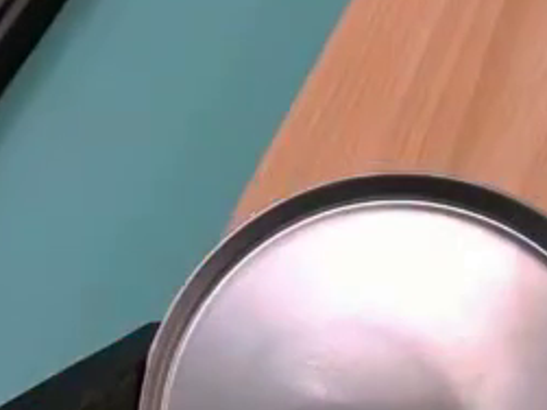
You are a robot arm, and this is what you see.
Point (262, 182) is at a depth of twenty-four centimetres.
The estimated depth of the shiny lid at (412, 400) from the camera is nine centimetres.
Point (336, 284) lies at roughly nine centimetres from the camera.
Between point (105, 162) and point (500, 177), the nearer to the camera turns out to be point (500, 177).
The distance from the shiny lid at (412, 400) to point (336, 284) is two centimetres.
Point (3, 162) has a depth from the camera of thirty-four centimetres.
